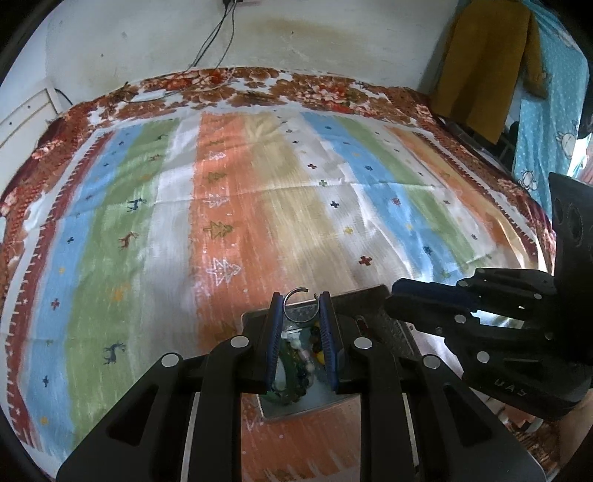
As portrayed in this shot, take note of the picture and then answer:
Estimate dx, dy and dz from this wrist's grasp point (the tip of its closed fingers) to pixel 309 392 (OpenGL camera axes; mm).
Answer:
(9, -106, -55)

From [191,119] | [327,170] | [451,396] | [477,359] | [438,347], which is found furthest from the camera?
[191,119]

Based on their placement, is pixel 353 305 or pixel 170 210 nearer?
pixel 353 305

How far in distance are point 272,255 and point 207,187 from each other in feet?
0.583

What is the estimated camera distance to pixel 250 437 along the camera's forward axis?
148 millimetres

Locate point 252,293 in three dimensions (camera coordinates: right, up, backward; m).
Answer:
(-0.054, -0.055, -0.253)

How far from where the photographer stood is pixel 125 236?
0.850ft

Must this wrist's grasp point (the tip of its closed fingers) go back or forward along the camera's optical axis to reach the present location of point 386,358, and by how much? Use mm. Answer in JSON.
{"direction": "back", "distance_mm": 63}

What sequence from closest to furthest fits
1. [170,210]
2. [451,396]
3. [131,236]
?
[451,396] < [131,236] < [170,210]

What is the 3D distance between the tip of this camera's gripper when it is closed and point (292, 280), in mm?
143

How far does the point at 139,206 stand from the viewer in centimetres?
29.9

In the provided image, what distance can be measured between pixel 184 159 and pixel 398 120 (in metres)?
0.900

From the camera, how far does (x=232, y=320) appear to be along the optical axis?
0.227m

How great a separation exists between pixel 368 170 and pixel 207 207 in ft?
1.129

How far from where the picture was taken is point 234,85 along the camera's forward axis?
0.701 metres

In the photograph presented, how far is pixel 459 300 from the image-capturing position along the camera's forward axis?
11.0 cm

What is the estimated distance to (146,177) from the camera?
0.346 metres

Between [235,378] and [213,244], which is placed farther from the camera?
[213,244]

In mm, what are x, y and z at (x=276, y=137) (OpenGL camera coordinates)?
(-59, 259, -506)

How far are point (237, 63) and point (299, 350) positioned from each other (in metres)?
1.083

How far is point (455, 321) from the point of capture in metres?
0.093

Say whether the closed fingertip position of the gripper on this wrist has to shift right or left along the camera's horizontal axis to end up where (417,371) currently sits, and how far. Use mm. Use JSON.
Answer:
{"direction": "right", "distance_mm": 41}

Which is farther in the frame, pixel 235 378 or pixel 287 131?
pixel 287 131

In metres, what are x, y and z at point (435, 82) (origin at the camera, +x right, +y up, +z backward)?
(0.858, 1.035, -0.977)

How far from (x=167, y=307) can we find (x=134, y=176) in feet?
0.977

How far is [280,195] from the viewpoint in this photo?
0.369 m

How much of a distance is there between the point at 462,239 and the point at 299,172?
0.370m
